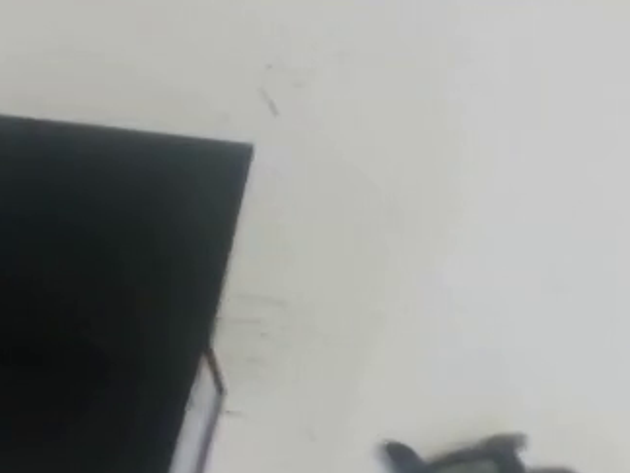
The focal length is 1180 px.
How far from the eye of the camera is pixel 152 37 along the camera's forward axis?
1.589ft

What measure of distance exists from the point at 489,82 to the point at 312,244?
3.74 inches

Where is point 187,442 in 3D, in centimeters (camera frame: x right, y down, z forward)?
(-3.9, 6.4, 36.0)

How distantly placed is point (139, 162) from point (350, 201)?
0.294ft

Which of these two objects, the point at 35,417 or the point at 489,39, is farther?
the point at 489,39

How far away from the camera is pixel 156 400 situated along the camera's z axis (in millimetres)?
354

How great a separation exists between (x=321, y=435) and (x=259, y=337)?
43 millimetres

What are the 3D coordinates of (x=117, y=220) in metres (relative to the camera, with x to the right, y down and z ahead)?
(-0.064, -0.005, 0.380)

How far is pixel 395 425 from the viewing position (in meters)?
0.39

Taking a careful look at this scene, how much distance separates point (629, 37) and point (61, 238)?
9.09 inches

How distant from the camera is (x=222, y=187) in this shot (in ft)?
1.25

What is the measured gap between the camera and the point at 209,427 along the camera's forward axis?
1.273 feet

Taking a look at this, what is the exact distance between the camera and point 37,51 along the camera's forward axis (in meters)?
0.48

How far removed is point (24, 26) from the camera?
0.49 meters

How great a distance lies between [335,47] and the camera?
47.7 cm

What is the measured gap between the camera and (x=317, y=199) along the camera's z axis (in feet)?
1.45

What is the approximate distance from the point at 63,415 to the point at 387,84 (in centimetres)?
19.0

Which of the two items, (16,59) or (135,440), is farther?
(16,59)

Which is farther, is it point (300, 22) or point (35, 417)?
point (300, 22)

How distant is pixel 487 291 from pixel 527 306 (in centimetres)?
1.5

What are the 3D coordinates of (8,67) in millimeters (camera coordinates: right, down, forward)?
(-124, -68, 482)
